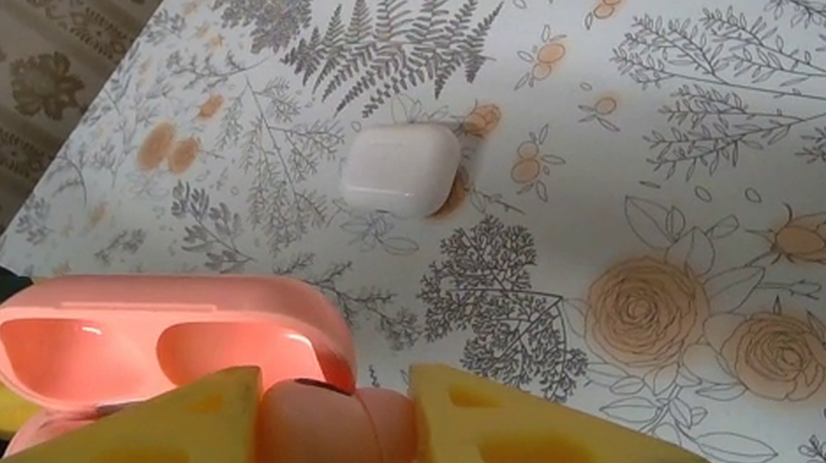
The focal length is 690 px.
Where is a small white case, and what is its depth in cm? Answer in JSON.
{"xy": [402, 168], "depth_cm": 31.4}
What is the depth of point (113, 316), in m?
0.10
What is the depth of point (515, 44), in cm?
33.6
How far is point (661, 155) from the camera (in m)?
0.26
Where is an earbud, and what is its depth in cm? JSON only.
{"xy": [331, 444], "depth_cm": 8.0}
